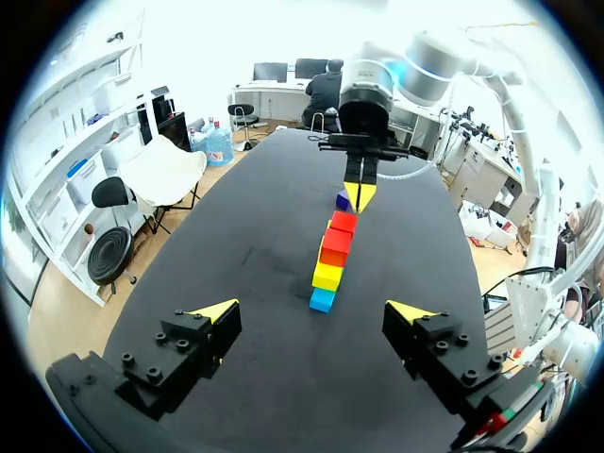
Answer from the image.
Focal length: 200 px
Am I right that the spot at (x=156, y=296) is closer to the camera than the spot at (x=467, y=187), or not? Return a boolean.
True
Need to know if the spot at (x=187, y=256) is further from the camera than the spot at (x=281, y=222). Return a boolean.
False
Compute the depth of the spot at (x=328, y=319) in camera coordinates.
27.4 centimetres
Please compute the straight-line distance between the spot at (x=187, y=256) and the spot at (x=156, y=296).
10.1 centimetres
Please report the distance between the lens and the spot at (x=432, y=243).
39.7 centimetres
